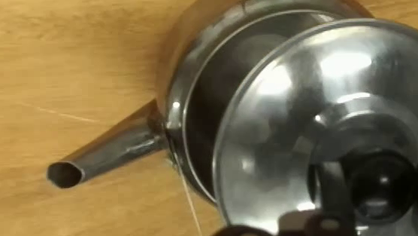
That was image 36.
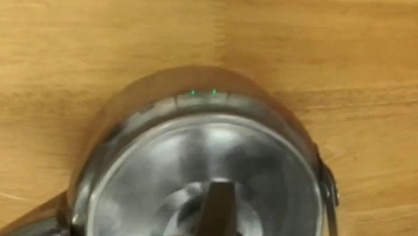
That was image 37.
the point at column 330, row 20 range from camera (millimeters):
284
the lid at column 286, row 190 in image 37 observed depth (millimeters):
198
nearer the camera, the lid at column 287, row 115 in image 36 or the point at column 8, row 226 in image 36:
lid at column 287, row 115 in image 36
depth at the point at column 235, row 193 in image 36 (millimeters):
180
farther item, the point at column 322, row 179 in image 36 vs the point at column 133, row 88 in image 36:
point at column 133, row 88 in image 36
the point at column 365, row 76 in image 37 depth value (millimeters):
295
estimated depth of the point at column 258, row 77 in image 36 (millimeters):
172
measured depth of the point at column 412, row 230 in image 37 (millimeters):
325
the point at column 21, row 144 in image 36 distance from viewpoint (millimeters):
297
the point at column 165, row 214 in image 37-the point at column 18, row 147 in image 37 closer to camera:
point at column 165, row 214 in image 37
